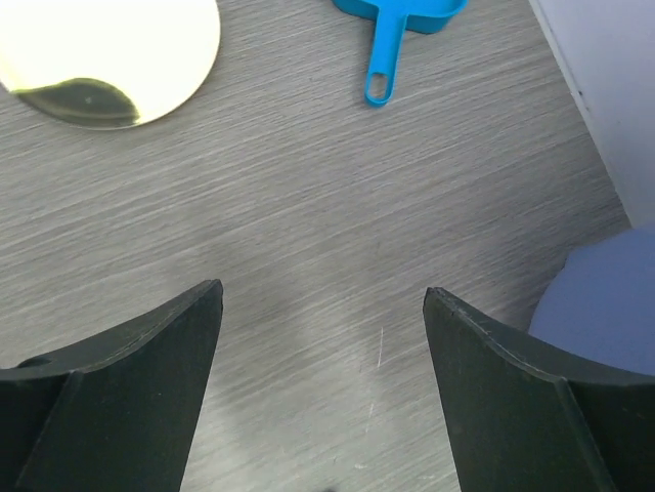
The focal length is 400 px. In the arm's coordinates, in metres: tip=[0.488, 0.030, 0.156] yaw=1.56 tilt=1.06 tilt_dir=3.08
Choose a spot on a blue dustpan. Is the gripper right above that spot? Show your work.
Blue dustpan: pixel (394, 15)
Spot straight below the gripper: (305, 305)
Gap right in the picture: about 0.062 m
Gap up in the picture: about 0.217 m
Picture right, in the arm's axes = (cos(yaw), sin(yaw)) = (cos(1.56), sin(1.56)) = (0.011, 1.000)
Picture up, in the arm's axes = (-sin(yaw), cos(yaw)) = (-1.000, 0.011)
Move = gap right * picture right + gap up * picture up = 0.062 * (0.011, 1.000) + 0.217 * (-1.000, 0.011) = (-0.216, 0.064) m
Target = tip + move = (0.488, 0.030) + (-0.216, 0.064) = (0.272, 0.094) m
Distance to move = sqrt((-0.216)^2 + 0.064^2) = 0.225 m
Lined up (within 0.02 m)? 0.225 >= 0.02, so no
